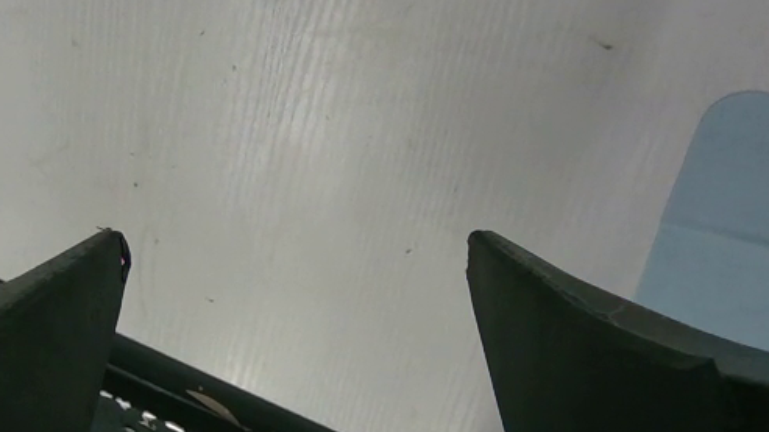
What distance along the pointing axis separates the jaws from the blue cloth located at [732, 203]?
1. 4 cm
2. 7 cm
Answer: 1. 4 cm
